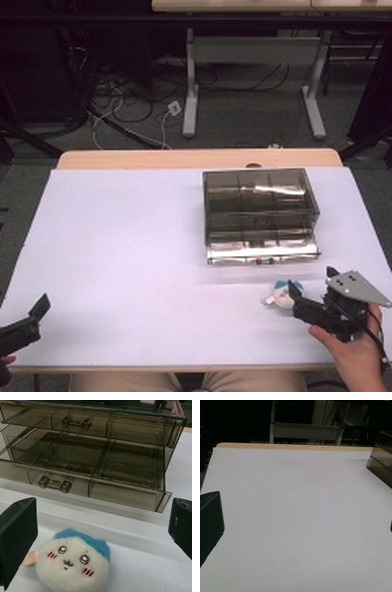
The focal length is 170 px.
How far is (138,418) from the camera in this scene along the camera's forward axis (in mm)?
189

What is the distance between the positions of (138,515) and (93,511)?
56mm

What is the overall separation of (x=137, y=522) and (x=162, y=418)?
118 millimetres

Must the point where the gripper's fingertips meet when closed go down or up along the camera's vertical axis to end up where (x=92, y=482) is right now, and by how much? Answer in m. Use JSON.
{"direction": "up", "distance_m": 0.020}

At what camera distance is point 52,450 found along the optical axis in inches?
9.51

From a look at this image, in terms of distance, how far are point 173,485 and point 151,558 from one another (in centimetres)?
13.3

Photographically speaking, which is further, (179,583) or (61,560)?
(179,583)

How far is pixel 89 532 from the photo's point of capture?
0.197m

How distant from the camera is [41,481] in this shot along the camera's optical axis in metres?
0.181

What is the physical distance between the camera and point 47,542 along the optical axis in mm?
152

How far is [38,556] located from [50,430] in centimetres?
15.9

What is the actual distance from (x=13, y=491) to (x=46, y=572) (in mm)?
145

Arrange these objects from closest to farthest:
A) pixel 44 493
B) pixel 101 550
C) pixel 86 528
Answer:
1. pixel 101 550
2. pixel 86 528
3. pixel 44 493

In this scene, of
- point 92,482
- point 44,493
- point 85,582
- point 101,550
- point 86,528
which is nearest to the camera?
point 85,582

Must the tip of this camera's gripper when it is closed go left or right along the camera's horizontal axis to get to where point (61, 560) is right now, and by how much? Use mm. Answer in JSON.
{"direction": "left", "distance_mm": 31}

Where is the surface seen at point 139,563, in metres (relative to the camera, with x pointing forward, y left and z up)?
(0.174, -0.043, -0.067)

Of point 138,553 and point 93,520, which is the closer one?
point 138,553

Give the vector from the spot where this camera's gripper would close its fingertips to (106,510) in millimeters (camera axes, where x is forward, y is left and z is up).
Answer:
(110, -9, -12)

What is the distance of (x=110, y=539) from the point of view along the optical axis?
0.192 metres

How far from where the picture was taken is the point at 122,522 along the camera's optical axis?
0.210 metres

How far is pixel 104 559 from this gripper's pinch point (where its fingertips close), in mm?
57

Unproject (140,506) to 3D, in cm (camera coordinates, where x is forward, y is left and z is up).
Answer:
(18.3, -4.6, -1.1)

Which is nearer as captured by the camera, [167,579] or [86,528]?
[167,579]

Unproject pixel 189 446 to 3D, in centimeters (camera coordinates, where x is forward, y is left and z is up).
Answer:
(36.1, -18.9, 10.0)

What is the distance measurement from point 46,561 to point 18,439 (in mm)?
187

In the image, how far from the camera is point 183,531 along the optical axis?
0.086 meters

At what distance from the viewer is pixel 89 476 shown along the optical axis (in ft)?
0.563
